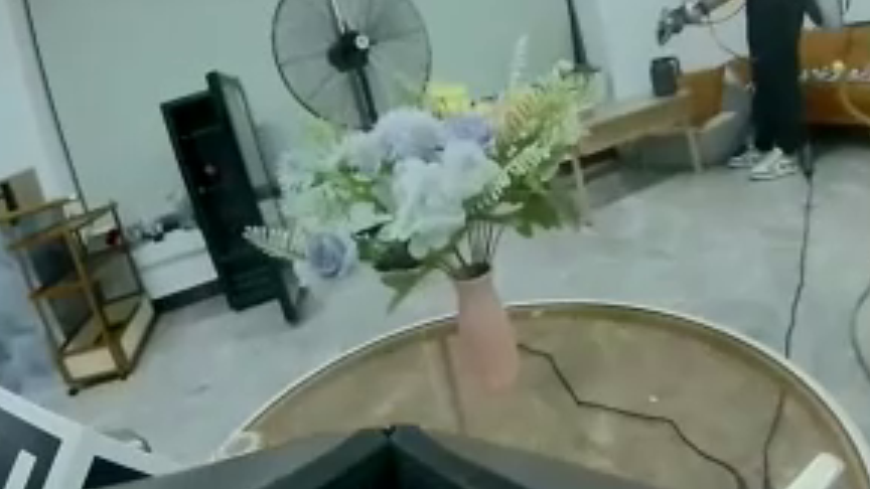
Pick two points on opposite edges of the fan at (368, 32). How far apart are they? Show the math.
True size ≈ 68.3 cm
Edges: (283, 78), (416, 7)
Size in pixels = √((416 − 283)² + (78 − 7)²) = 151 px
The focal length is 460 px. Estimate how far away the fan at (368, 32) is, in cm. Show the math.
Distance = focal length × true size ÷ size in pixels = 460 × 68.3 ÷ 151 = 208.1 cm
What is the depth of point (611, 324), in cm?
53.0
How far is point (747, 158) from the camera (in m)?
1.988
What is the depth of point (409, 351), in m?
0.631
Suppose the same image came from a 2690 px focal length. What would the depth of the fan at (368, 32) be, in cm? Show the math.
Distance = focal length × true size ÷ size in pixels = 2690 × 68.3 ÷ 151 = 1216.7 cm
